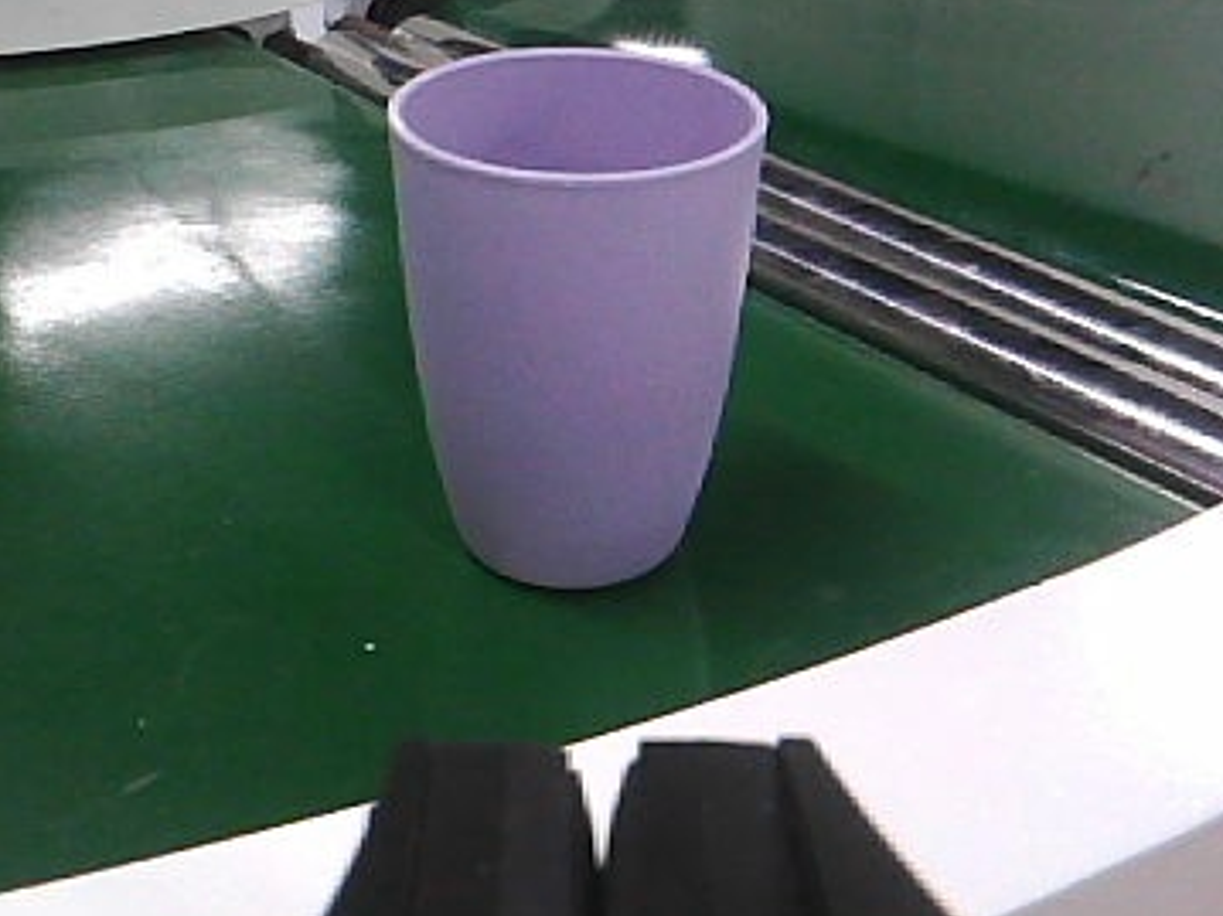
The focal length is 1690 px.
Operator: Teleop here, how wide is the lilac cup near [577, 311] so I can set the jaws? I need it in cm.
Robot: About 6.8 centimeters across.
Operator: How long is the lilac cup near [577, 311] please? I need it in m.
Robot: 0.120 meters or so.
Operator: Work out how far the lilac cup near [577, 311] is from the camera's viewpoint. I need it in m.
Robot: The depth is 0.325 meters.
